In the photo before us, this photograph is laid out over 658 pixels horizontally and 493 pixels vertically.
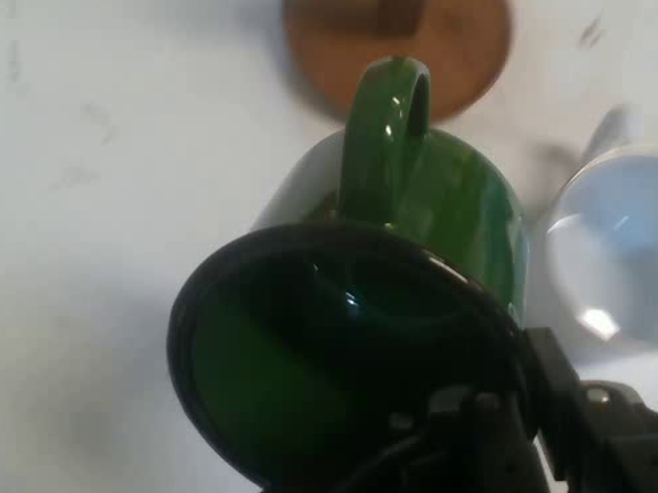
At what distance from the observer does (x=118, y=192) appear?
0.49m

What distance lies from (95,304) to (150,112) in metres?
0.12

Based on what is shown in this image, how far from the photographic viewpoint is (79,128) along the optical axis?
494 millimetres

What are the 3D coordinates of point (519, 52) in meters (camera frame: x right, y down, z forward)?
(0.127, -0.130, 0.534)

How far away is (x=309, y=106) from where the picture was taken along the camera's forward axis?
0.51 m

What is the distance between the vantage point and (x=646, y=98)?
0.53 metres

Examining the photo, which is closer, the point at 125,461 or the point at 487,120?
the point at 125,461

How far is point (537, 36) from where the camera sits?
53.7 centimetres

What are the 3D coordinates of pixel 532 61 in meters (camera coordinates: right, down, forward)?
(0.136, -0.124, 0.532)

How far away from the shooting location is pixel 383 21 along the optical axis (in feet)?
1.71

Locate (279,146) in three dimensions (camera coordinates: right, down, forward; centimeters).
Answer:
(-3.0, -6.2, 49.9)

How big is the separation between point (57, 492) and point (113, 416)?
0.159ft

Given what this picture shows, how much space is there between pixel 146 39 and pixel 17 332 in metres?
0.20

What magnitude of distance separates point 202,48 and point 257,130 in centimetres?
6.6

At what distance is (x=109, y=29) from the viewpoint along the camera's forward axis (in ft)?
1.70

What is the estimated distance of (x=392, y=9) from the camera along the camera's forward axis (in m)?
0.51

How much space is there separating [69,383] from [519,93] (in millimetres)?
331

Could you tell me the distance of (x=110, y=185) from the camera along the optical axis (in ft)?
1.60

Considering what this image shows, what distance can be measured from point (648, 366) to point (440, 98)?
0.701 feet
